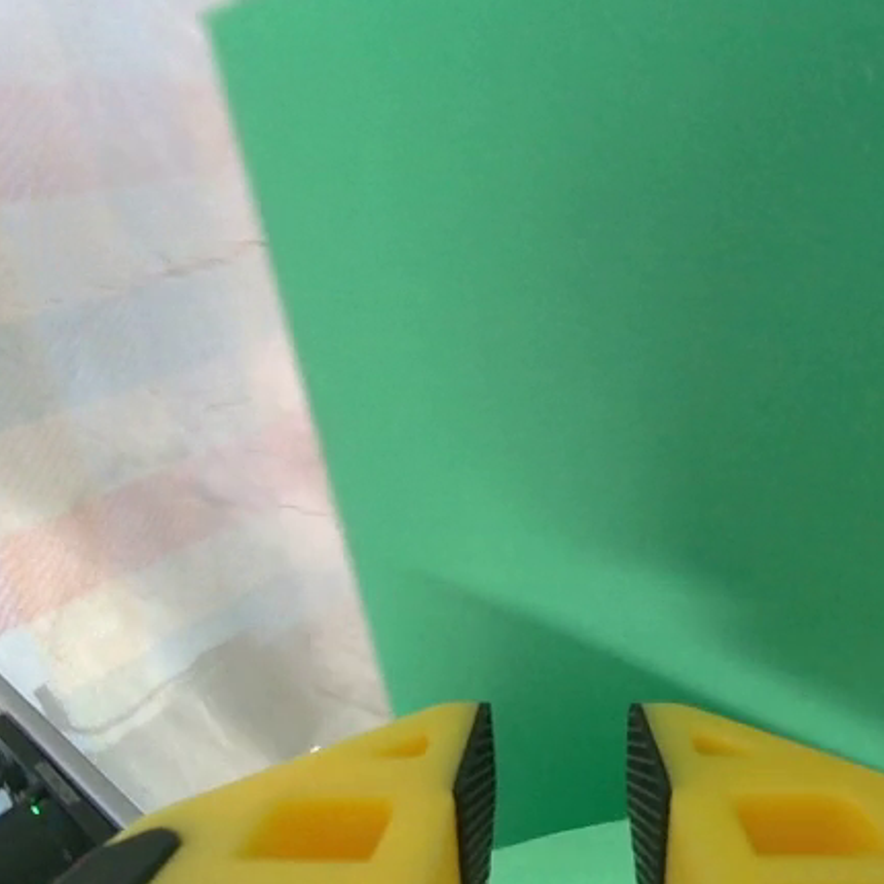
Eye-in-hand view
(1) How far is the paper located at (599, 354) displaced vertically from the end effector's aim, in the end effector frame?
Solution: 3.8 centimeters up
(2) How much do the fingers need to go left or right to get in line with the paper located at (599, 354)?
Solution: 0.5 centimeters right
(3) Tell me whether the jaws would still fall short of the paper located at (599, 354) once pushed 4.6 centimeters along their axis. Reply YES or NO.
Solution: NO
